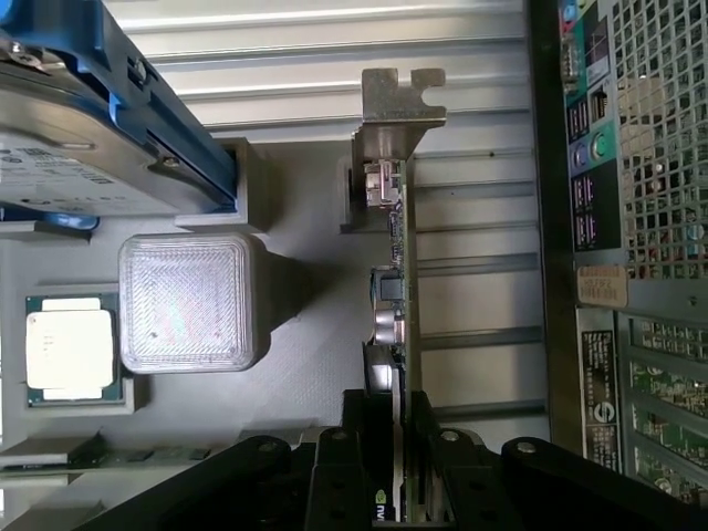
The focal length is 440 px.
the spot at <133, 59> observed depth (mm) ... 100
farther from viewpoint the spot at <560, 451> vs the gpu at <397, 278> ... gpu at <397, 278>
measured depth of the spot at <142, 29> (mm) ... 236
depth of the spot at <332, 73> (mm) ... 236
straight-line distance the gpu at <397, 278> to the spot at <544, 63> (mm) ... 142
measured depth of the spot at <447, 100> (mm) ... 236
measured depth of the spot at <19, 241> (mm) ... 224
